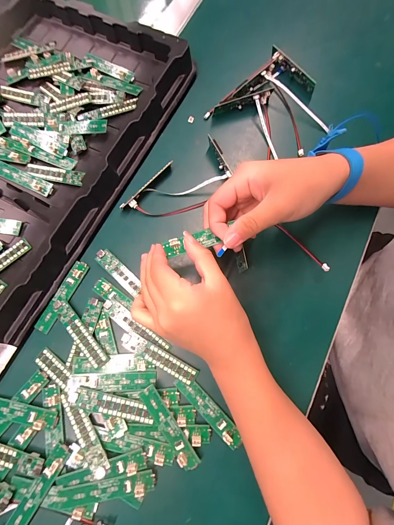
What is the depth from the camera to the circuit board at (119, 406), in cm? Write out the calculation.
Opposite edges: (76, 400), (153, 420)
Actual span across the view: about 7.7 cm
Apparent span = sqrt((153 - 76)^2 + (420 - 400)^2) = 80 px
Focal length: about 250 px
Depth = focal length * actual span / apparent span = 250 * 7.7 / 80 = 24.1 cm
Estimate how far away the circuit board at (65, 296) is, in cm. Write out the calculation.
Opposite edges: (84, 262), (40, 331)
Actual span across the view: about 9.0 cm
Apparent span = sqrt((84 - 40)^2 + (331 - 262)^2) = 82 px
Depth = focal length * actual span / apparent span = 250 * 9.0 / 82 = 27.4 cm
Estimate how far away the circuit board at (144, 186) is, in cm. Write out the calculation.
Opposite edges: (120, 209), (172, 162)
Actual span across the view: about 8.5 cm
Apparent span = sqrt((172 - 120)^2 + (209 - 162)^2) = 70 px
Depth = focal length * actual span / apparent span = 250 * 8.5 / 70 = 30.4 cm
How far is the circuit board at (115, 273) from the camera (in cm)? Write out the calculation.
Opposite edges: (98, 251), (139, 292)
Actual span across the view: about 6.5 cm
Apparent span = sqrt((139 - 98)^2 + (292 - 251)^2) = 58 px
Depth = focal length * actual span / apparent span = 250 * 6.5 / 58 = 28.0 cm
